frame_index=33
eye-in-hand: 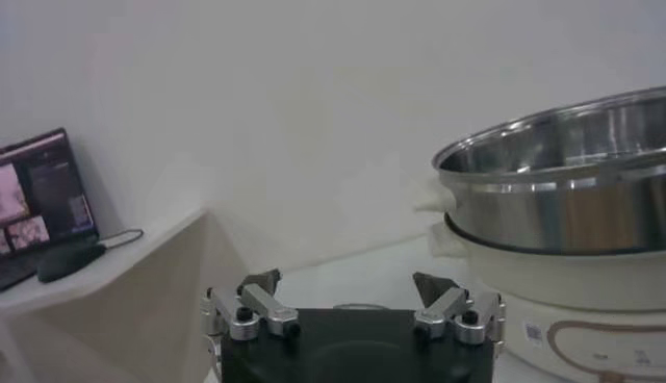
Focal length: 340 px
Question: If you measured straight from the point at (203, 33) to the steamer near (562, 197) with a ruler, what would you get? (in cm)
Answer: 70.3 centimeters.

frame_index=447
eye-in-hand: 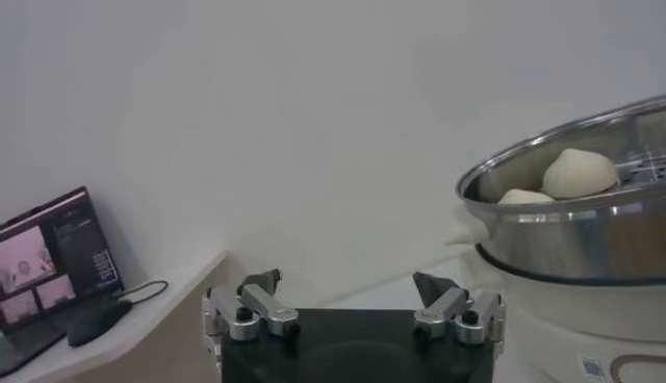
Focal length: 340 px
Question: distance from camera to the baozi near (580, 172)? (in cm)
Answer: 41.3 centimeters.

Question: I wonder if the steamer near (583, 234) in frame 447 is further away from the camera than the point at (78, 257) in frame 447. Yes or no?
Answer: No.

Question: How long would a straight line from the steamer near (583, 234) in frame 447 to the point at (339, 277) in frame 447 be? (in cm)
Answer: 55.2 centimeters.

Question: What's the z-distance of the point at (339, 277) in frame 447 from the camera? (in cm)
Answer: 76.1 centimeters.

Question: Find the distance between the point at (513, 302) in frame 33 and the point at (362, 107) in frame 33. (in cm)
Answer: 47.0 centimeters.

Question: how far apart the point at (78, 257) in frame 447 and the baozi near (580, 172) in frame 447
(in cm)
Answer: 98.7 centimeters.

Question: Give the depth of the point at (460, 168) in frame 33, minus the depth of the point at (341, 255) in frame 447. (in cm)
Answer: -28.9 centimeters.

